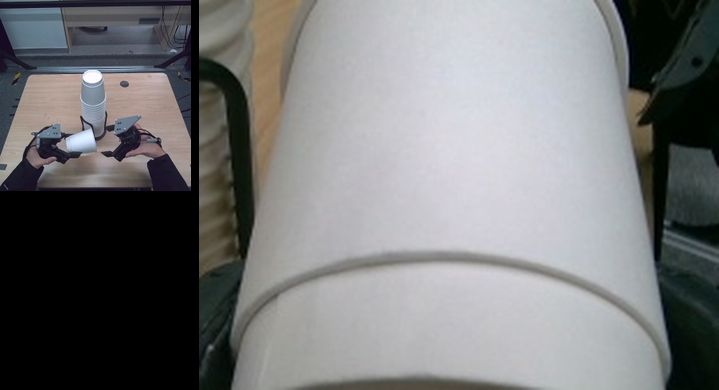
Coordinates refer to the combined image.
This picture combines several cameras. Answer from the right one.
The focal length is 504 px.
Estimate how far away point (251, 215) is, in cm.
18.1
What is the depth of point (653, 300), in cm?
6.6
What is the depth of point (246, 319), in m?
0.07
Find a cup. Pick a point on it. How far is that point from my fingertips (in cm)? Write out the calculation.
Where the fingertips would meet: at (431, 294), depth ≈ 11.4 cm
Cup: at (442, 215), depth ≈ 5.9 cm
Forward = object depth - fingertip depth = 5.9 - 11.4 = -5.5 cm
Right of the fingertips ≈ -0.3 cm
Down from the fingertips ≈ -1.3 cm
Distance = √(forward² + right² + down²) = √((-5.5)² + (-0.3)² + (-1.3)²) = 5.7 cm
